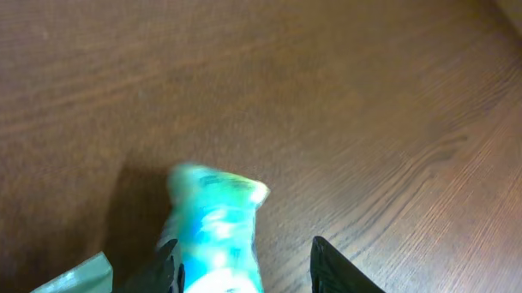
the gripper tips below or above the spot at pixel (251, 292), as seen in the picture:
Above
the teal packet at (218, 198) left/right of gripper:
Left
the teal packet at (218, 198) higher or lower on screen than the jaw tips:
Higher
